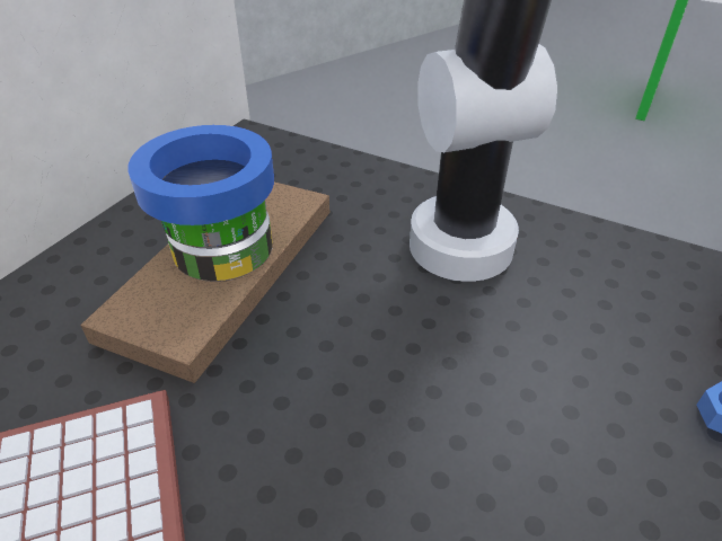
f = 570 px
Which is further off, the box at pixel (195, 310) or pixel (199, 88)?
=> pixel (199, 88)
the depth at pixel (69, 426) in centimeters? Digits only.
=> 37
quick q: pixel (71, 33) under 80cm from the cam? True or false?
=> True
Check whether the distance from the camera to pixel (262, 404) is below 80cm. True or false?
=> True
